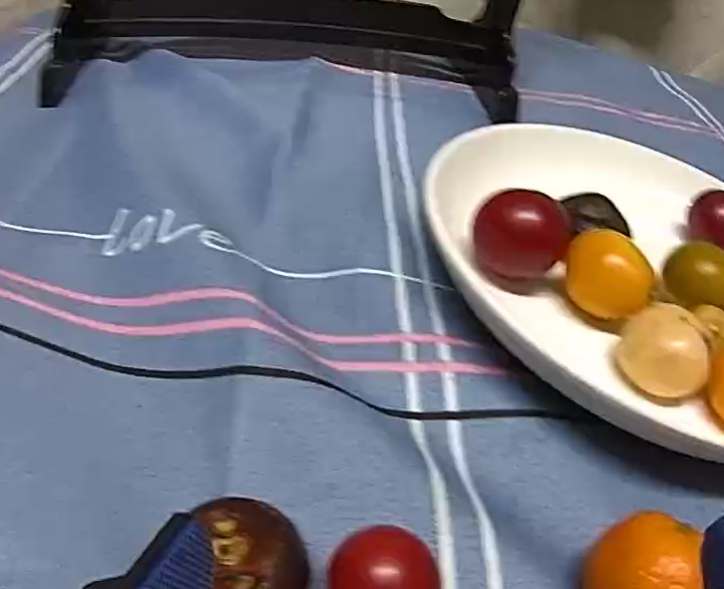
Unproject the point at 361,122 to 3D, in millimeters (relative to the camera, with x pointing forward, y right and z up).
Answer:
(398, -2, 113)

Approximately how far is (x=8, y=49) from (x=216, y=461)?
0.443 metres

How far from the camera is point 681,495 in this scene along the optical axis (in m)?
0.195

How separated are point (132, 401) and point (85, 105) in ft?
0.871

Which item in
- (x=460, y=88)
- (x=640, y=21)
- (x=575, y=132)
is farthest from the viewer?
(x=640, y=21)

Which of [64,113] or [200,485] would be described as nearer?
[200,485]

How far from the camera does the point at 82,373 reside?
0.204m

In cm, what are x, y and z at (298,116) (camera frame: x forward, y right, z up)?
(38.0, -4.2, 11.2)

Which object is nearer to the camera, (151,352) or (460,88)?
(151,352)

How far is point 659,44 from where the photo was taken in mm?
1059

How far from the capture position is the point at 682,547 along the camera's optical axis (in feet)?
0.459

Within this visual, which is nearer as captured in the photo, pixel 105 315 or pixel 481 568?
pixel 481 568

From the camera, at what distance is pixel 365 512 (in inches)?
7.04

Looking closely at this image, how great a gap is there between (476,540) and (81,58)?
44.8cm

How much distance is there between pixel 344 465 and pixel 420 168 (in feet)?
0.714

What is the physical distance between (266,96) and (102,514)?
0.309 meters

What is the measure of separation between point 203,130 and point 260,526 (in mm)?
261

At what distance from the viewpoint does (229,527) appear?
0.152m

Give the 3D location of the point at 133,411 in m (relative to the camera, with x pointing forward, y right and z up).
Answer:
(0.195, -0.078, -0.038)

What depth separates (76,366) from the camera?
0.205 meters

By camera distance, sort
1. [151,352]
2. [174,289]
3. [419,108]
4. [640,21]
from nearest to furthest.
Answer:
[151,352] → [174,289] → [419,108] → [640,21]

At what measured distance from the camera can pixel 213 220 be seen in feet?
0.925

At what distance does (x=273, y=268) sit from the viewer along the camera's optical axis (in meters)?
0.267
